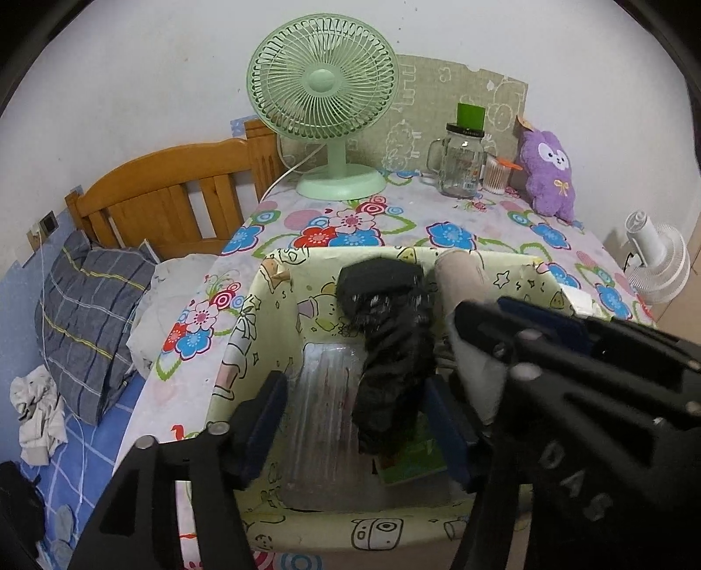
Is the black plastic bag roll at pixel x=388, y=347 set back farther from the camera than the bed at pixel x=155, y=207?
no

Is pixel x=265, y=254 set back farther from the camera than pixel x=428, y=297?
yes

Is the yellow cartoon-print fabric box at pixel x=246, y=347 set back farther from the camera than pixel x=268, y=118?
no

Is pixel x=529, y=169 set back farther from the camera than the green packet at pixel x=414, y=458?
yes

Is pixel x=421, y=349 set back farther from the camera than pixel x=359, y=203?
no

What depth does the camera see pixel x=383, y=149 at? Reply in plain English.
The picture puts pixel x=383, y=149 at a depth of 53.3 centimeters.

